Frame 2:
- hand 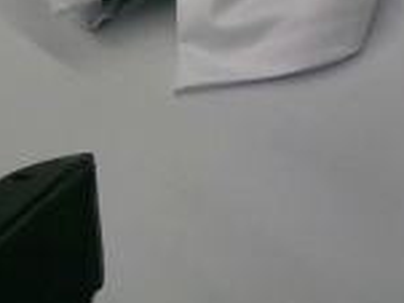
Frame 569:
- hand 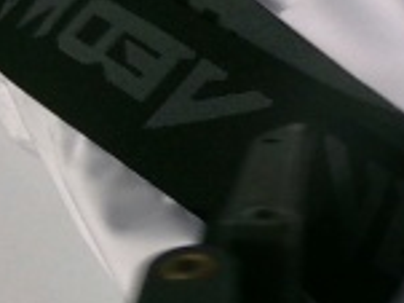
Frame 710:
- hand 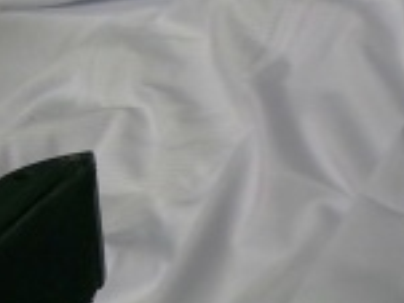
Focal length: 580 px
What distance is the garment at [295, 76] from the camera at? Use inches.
10.0

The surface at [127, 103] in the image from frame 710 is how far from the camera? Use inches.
11.3

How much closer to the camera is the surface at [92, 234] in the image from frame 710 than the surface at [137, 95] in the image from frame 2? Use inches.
5.3

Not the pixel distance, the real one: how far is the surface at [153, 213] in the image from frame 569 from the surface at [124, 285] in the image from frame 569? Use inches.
0.8

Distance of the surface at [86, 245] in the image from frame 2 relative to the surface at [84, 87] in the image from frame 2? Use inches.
6.0

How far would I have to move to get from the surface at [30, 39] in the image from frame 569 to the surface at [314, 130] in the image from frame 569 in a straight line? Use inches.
4.5

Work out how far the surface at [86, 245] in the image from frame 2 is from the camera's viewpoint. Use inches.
3.6

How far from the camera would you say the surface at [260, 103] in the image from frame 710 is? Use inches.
9.9

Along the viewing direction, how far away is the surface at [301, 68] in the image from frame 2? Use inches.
8.1

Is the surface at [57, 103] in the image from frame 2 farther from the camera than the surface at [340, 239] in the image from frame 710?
Yes.

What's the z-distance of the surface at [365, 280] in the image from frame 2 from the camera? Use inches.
6.0

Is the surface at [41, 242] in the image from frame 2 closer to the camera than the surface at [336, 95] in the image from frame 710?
Yes.

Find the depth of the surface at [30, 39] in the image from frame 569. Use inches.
8.0

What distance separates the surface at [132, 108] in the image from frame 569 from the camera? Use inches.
6.8

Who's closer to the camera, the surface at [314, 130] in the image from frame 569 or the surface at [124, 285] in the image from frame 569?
surface at [314, 130] in the image from frame 569

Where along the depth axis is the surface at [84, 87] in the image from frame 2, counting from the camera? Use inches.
9.3

